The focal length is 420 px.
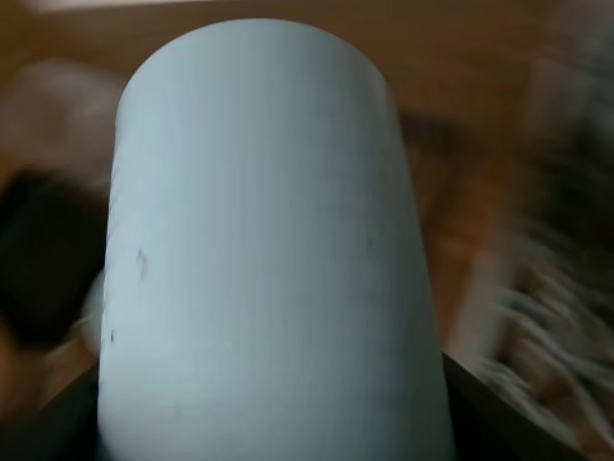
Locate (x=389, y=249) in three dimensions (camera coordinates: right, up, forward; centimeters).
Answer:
(1.4, -0.3, 7.3)

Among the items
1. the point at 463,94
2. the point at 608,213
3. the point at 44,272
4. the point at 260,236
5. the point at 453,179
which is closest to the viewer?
the point at 260,236

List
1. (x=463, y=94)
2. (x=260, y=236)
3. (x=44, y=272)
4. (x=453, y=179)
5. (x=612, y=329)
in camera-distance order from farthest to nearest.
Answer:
(x=44, y=272) > (x=463, y=94) > (x=453, y=179) > (x=612, y=329) > (x=260, y=236)

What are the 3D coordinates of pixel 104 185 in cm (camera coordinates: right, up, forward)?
(-29.7, 6.7, 58.8)

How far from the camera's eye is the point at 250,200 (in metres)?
0.07

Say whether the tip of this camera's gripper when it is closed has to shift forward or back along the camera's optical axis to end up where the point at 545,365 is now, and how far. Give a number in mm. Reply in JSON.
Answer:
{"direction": "forward", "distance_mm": 237}

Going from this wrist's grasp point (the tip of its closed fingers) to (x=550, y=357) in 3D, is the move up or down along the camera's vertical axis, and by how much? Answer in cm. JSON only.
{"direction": "down", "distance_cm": 6.4}

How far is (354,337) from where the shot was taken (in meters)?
0.06

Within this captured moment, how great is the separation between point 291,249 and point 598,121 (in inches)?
17.00

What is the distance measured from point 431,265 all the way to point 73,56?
2.532 feet

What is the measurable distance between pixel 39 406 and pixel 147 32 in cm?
61.2

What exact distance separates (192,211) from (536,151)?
41.9cm

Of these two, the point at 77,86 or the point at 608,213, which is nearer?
the point at 608,213

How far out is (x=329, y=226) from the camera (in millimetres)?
67

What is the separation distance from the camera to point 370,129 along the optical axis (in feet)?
0.26

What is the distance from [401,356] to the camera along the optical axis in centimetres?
6.7

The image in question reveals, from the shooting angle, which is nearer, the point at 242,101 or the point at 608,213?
the point at 242,101

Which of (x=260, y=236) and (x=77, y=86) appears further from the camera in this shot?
(x=77, y=86)

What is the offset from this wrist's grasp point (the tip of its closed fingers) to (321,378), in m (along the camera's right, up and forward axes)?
(0.008, 0.014, -0.037)

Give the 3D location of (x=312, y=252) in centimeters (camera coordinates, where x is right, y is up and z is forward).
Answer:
(0.1, -0.3, 6.4)

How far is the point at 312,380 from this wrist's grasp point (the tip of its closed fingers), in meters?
0.04

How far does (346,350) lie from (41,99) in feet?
2.50

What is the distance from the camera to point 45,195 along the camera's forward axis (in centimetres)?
62.3

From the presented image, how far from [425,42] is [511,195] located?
22.5 centimetres

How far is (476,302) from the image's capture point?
0.37m

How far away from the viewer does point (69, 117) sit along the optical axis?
0.68 meters

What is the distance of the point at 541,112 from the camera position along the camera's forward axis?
421 mm
